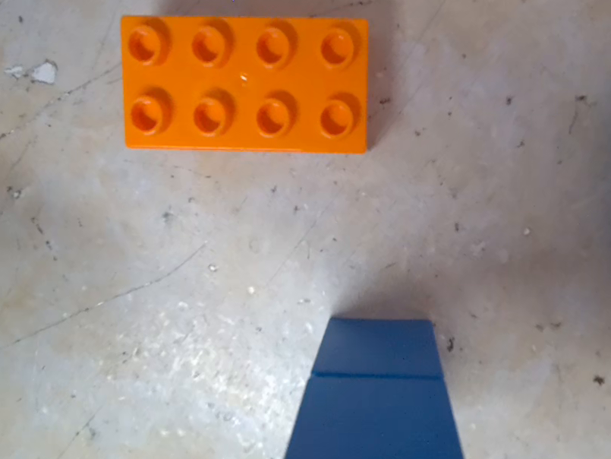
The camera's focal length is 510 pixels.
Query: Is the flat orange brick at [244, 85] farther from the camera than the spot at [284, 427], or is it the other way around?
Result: the spot at [284, 427]
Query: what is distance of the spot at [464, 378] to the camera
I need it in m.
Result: 0.157m
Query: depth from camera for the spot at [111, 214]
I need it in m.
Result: 0.167m
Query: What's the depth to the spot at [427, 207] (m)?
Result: 0.152m
